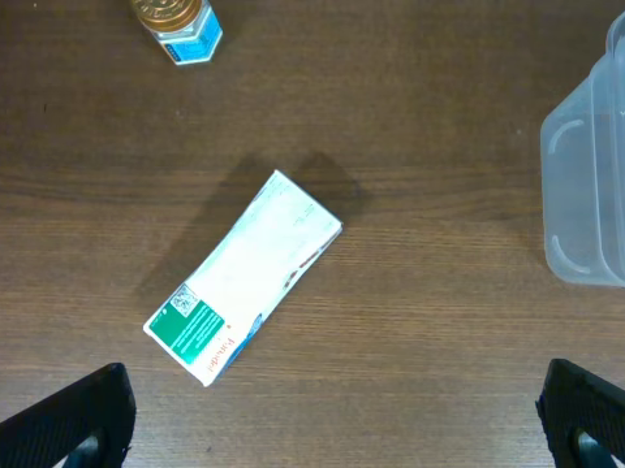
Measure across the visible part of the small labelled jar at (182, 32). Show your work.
True span ≈ 4.6 cm
Edges: (150, 32), (222, 32)
Span in pixels = 222 - 150 = 72 px
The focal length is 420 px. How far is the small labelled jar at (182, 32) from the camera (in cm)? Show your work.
Depth = focal length · true span / span in pixels = 420 · 4.6 / 72 = 26.8 cm
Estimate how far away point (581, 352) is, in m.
0.260
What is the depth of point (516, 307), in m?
0.265
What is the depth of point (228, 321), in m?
0.233
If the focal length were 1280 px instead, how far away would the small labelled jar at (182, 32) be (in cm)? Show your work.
Depth = focal length · true span / span in pixels = 1280 · 4.6 / 72 = 81.8 cm
